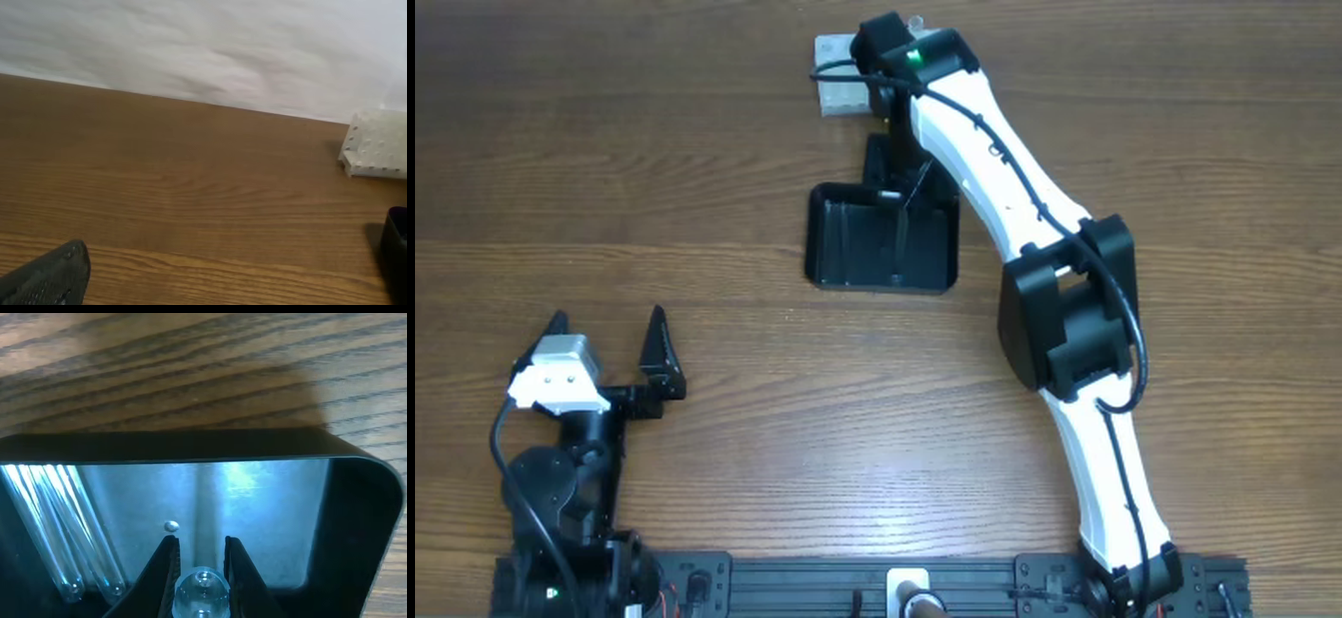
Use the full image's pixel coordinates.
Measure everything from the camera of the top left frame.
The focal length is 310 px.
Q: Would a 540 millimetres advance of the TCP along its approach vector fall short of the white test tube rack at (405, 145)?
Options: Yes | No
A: No
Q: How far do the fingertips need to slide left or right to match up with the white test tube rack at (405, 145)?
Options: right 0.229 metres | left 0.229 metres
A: right 0.229 metres
